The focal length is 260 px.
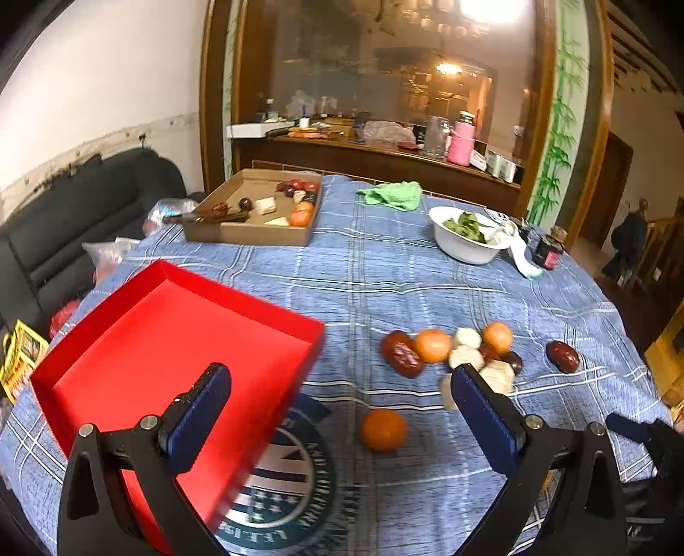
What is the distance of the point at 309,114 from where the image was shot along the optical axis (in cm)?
95.9

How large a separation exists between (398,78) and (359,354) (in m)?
1.052

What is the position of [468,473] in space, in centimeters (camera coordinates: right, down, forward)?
(9.8, 14.3, 14.9)

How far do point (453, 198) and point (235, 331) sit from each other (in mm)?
811

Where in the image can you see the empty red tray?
[171, 342]

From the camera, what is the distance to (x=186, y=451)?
2.41 inches

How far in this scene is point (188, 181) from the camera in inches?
50.82

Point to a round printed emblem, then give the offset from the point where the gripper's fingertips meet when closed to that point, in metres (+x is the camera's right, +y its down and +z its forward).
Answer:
(282, 483), offset (-0.040, 0.101, 0.012)

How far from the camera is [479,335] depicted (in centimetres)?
27.6

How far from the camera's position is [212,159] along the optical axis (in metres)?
1.189

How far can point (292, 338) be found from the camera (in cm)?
25.0

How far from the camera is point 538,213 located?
821mm

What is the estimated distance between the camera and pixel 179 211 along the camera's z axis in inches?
31.62

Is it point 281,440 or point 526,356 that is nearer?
point 281,440

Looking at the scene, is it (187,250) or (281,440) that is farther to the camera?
(187,250)

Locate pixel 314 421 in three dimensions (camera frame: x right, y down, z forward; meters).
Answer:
(-0.021, 0.104, 0.187)

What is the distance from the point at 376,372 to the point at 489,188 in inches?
31.49

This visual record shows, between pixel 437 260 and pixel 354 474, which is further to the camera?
pixel 437 260

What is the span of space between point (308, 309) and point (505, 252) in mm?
424
